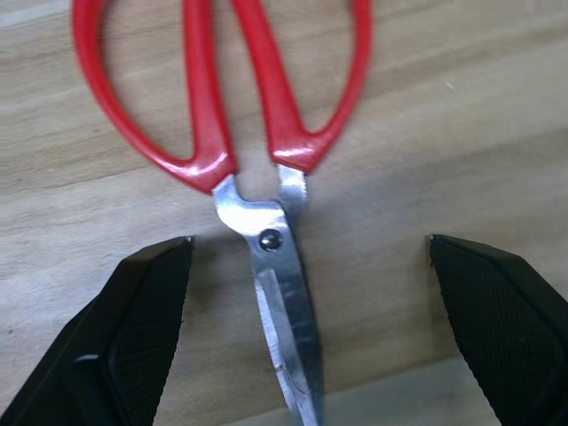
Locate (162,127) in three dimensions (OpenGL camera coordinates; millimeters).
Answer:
(-38, 27, -109)

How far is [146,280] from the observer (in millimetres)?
71

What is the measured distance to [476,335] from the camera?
79 millimetres

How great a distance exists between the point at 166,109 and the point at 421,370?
0.114 meters

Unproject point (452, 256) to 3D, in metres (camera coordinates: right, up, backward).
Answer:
(0.044, -0.011, -0.090)

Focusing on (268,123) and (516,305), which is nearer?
(516,305)

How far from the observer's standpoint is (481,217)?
111 millimetres

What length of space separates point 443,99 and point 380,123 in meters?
0.022

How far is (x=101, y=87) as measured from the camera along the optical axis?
4.03 inches

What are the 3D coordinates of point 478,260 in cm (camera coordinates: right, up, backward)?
(4.4, -1.0, -7.9)

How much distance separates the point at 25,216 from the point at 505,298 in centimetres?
13.5

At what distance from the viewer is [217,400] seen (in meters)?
0.109

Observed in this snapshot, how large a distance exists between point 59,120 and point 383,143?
0.105m

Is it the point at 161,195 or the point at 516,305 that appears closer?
the point at 516,305

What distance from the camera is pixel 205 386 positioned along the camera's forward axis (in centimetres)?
10.9

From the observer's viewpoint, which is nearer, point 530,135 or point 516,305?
point 516,305

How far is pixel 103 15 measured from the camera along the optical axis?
109 mm

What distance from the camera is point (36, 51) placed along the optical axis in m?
0.110

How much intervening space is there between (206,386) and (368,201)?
77mm

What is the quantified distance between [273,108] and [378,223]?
48mm

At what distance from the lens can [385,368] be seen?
0.109 meters
